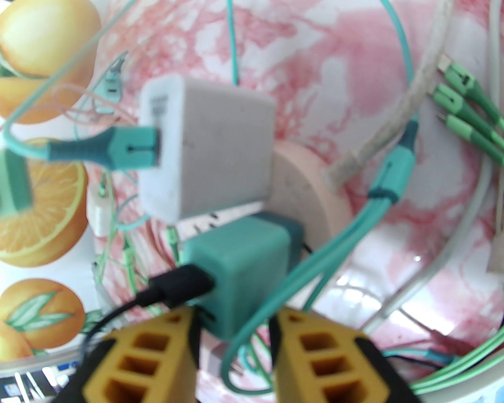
**Question:** Sweeping your gaze from the left side of the picture, which of the teal charger @ (x=249, y=254) or the teal connector @ (x=119, y=148) would you notice later?
A: the teal charger
B: the teal connector
**Answer:** A

**Question:** A box must be placed so both the teal charger @ (x=249, y=254) and the teal connector @ (x=119, y=148) are to its left in the image. Which one should it sit just beside, the teal connector @ (x=119, y=148) or the teal charger @ (x=249, y=254)?
A: the teal charger
B: the teal connector
**Answer:** A

